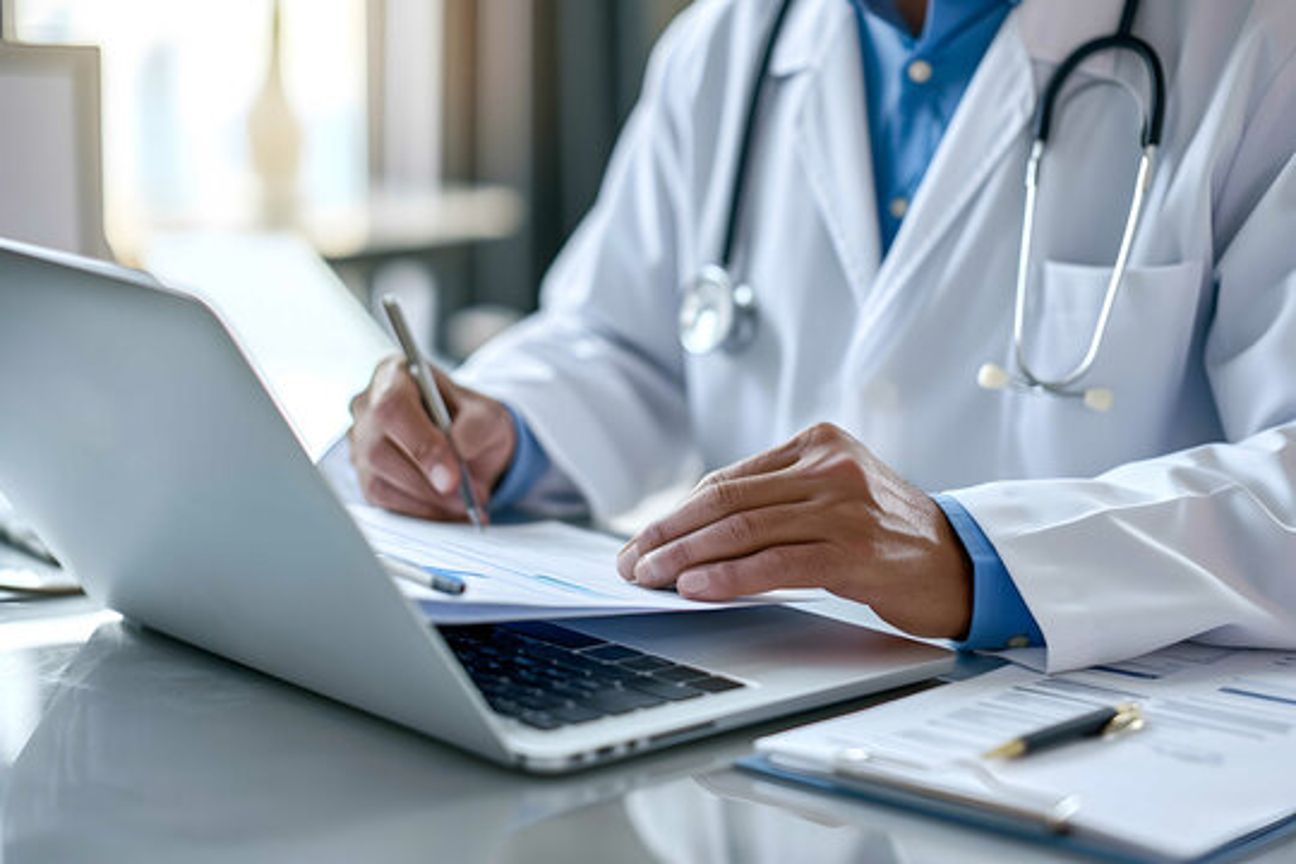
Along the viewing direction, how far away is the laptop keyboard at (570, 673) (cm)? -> About 101.1 centimetres.
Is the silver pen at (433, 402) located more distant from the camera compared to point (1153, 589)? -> Yep.
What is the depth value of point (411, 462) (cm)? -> About 131.6 centimetres.
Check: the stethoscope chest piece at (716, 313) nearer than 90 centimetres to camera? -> Nope.
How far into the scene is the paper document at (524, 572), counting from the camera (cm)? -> About 109.3 centimetres.
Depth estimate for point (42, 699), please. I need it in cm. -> About 103.4 centimetres.
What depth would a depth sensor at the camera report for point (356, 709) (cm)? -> About 101.0 centimetres.
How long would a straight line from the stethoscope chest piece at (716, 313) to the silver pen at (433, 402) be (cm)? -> About 22.4 centimetres.
